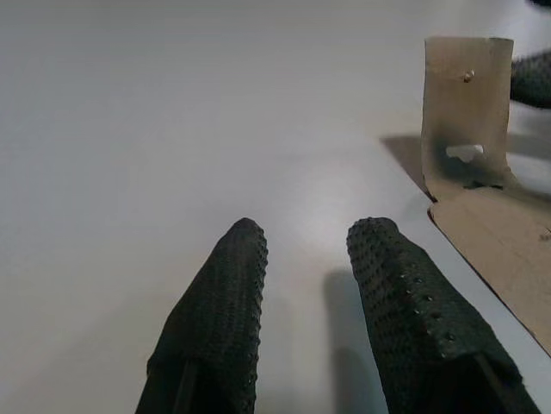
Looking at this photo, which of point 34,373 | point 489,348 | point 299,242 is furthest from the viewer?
point 299,242

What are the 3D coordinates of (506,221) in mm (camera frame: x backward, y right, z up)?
(-169, 110, -8)

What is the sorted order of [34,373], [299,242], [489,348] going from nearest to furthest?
[489,348] < [34,373] < [299,242]

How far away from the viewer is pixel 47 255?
0.474 ft

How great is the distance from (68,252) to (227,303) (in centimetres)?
11.3

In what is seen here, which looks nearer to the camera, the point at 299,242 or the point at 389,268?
the point at 389,268

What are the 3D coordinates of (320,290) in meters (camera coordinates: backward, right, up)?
(-0.137, 0.016, -0.033)

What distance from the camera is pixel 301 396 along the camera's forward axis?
0.350ft

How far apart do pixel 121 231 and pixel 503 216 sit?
0.18 m

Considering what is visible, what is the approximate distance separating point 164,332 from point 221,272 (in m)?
0.02

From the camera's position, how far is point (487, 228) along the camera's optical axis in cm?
16.7

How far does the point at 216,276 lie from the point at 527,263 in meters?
0.14

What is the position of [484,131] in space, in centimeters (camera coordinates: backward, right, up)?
(-20.0, 11.7, 4.2)

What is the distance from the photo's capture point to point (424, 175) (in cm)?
20.0

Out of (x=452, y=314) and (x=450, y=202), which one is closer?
(x=452, y=314)

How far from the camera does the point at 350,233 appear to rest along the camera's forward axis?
112mm

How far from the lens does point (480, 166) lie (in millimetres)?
204

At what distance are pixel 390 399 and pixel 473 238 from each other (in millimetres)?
116

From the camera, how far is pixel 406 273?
69 millimetres

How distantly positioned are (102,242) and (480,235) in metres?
0.17

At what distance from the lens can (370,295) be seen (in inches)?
3.17

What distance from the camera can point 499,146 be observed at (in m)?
0.20
